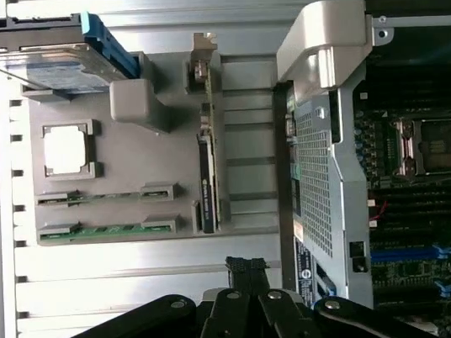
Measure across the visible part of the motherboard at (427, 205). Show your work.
Physical size ≈ 28.5 cm
Edges: (427, 66), (427, 323)
Size in the image = 323 - 66 = 257 px
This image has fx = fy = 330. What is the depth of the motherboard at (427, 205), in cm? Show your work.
Distance from the camera = focal length · physical size / size in the image = 330 · 28.5 / 257 = 36.6 cm
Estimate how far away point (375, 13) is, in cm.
21.8
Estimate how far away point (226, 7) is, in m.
0.388
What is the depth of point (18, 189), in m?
0.372
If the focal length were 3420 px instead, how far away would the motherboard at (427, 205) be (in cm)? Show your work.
Distance from the camera = focal length · physical size / size in the image = 3420 · 28.5 / 257 = 379.3 cm
